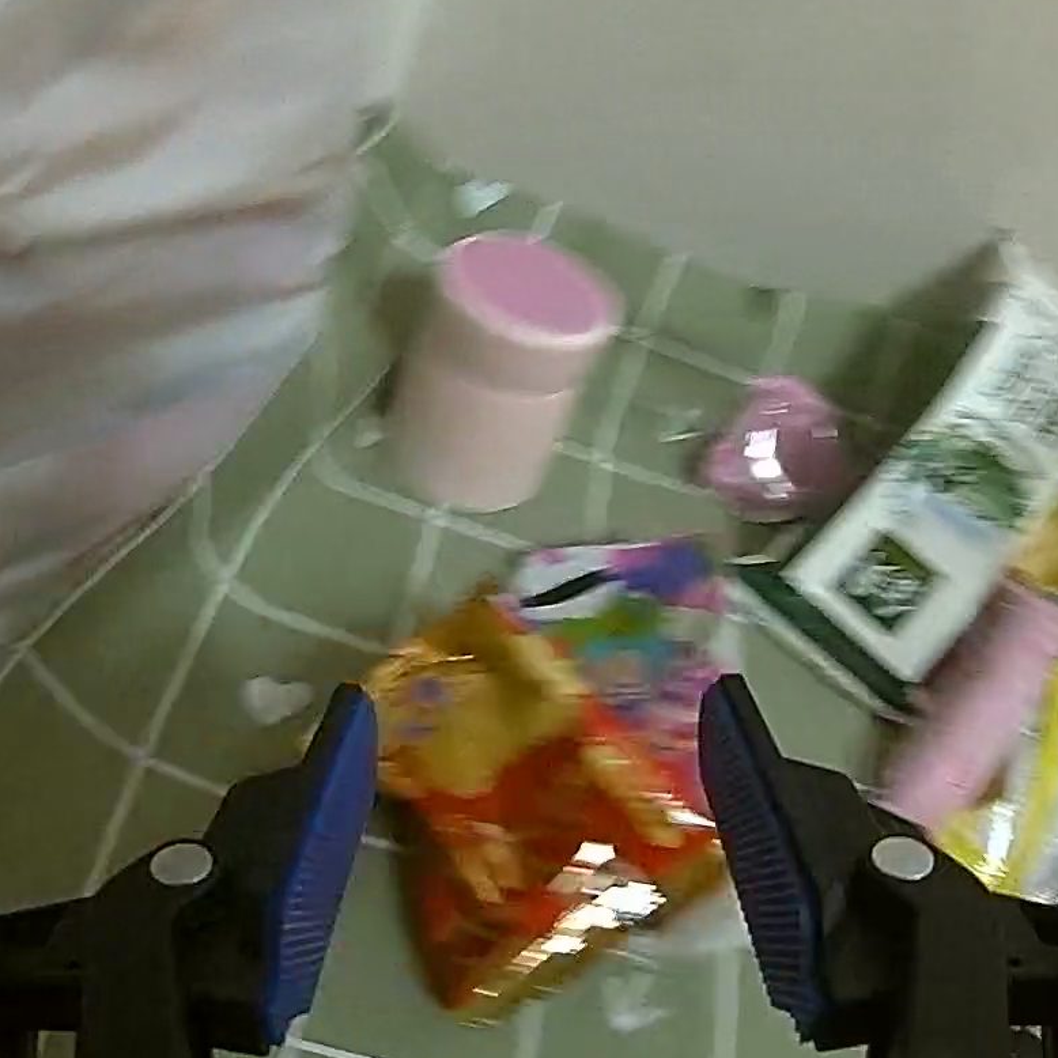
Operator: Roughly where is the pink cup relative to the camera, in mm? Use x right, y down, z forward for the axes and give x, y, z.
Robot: -5, -37, 212
